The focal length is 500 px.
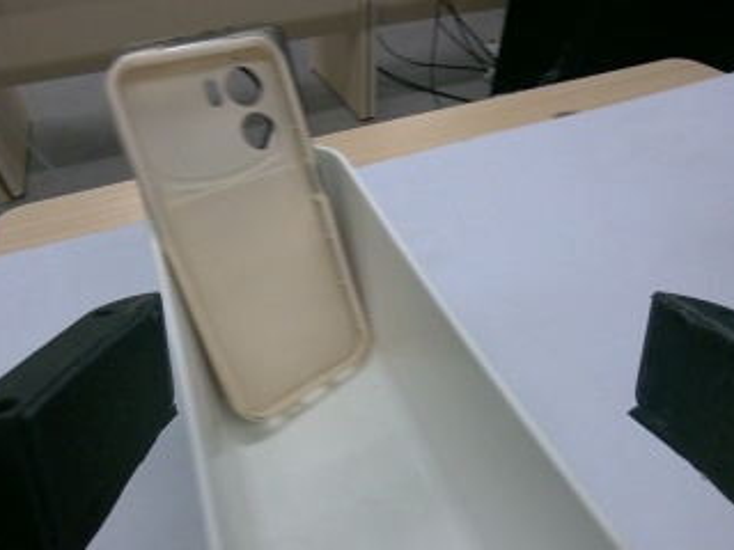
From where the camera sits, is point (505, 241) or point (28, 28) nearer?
point (505, 241)

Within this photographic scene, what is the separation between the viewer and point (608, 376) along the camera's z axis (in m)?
0.27

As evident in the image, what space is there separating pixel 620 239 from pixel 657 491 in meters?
0.18

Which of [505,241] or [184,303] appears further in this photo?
[505,241]

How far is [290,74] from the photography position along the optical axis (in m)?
0.23

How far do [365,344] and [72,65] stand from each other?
152.0 centimetres

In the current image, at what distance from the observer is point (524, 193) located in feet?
1.28

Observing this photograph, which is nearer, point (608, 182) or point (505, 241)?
point (505, 241)

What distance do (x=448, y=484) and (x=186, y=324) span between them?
0.13 metres

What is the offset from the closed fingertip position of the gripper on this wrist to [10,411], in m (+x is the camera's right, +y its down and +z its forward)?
(-0.052, 0.010, -0.054)

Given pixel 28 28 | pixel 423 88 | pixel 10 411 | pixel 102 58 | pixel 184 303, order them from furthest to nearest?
pixel 423 88, pixel 102 58, pixel 28 28, pixel 184 303, pixel 10 411

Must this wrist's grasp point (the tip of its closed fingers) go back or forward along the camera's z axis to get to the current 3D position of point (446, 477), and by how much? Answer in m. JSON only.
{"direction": "forward", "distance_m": 0.106}

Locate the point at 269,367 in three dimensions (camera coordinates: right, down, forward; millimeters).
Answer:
(-48, 46, 246)

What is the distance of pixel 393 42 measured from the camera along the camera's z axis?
7.272 feet

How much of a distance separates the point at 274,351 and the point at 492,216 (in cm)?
20.1

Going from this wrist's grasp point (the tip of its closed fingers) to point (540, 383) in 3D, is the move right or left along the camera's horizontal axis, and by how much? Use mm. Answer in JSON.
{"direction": "right", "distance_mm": 82}

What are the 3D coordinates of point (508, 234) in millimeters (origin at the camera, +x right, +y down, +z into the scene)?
(100, -28, 352)

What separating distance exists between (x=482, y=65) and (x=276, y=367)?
214.5cm

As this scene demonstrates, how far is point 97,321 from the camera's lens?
0.08 metres

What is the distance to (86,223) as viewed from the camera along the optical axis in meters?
0.40

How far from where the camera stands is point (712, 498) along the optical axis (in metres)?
0.22

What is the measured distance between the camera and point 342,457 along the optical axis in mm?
232

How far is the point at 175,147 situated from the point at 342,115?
1734mm

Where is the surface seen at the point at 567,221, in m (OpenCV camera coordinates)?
(0.147, -0.039, 0.364)

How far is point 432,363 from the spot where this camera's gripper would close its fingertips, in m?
0.09

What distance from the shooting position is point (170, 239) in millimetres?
211

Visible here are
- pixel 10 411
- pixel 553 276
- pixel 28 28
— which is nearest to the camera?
pixel 10 411
